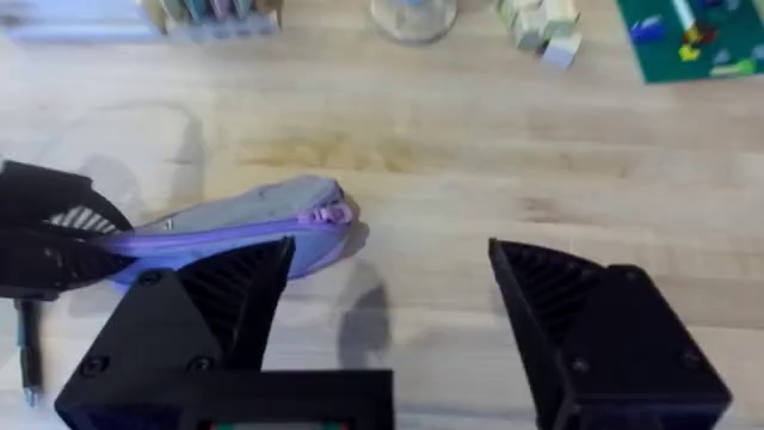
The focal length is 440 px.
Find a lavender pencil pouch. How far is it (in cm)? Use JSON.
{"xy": [299, 208], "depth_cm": 34.2}
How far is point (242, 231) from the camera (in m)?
0.33
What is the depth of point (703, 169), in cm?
45.1
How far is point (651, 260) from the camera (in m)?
0.42
